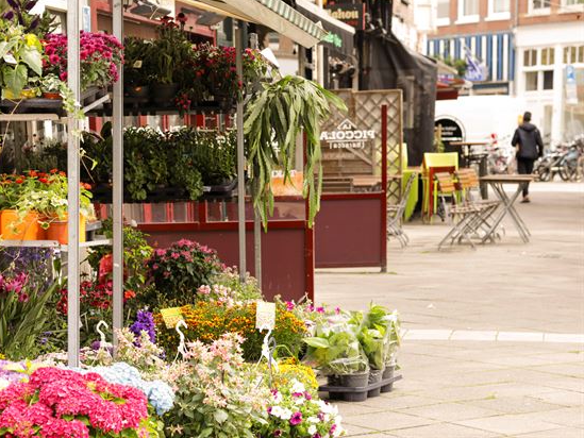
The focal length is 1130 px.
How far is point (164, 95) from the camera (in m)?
6.906
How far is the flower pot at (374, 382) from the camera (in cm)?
696.9
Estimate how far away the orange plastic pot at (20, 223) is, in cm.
455.5
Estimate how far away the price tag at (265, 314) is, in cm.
521.5
